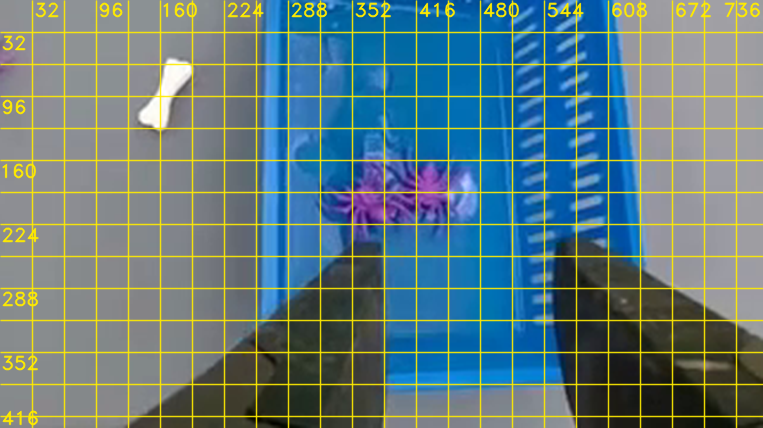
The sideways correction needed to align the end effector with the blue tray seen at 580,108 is 52mm to the right.
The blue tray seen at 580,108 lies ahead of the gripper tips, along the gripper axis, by 151mm.
